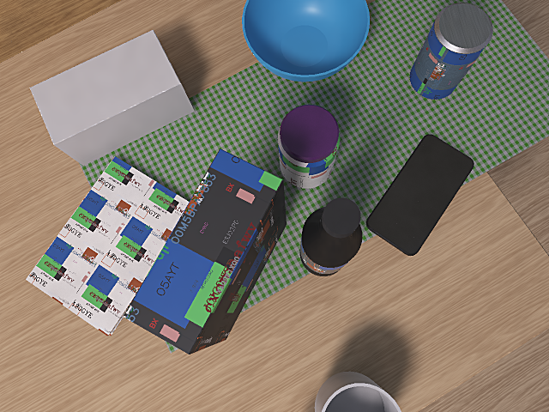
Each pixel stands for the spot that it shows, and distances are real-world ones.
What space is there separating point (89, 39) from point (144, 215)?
28.8cm

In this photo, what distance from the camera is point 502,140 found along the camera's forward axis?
2.010 feet

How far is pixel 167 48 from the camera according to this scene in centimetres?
66.6

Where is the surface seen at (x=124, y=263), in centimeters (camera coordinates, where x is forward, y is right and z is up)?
(58.4, -19.2, -7.3)

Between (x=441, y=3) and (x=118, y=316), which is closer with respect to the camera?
(x=118, y=316)

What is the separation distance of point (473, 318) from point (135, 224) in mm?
445

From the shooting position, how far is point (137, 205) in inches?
23.64

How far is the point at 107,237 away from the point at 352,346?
34.2cm

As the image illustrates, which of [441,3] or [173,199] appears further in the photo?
[441,3]

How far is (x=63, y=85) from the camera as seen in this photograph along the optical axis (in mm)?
566

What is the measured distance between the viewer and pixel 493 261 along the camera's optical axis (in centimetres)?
57.8

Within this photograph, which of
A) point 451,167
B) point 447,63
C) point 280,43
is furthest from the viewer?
point 280,43

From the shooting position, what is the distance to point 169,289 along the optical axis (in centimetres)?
37.6

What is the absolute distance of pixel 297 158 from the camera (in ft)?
1.647

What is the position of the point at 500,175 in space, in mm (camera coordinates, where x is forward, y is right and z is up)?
(1320, 655, 88)

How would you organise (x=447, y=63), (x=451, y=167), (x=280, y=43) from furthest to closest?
(x=280, y=43)
(x=451, y=167)
(x=447, y=63)

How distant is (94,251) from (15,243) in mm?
116

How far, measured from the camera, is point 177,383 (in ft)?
1.836

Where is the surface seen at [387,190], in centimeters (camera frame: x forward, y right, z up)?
(59.6, 14.8, 2.1)

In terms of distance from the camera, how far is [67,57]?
66.9cm

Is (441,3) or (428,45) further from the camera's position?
(441,3)

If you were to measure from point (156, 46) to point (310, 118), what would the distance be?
8.83 inches

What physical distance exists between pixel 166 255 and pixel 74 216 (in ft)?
0.918
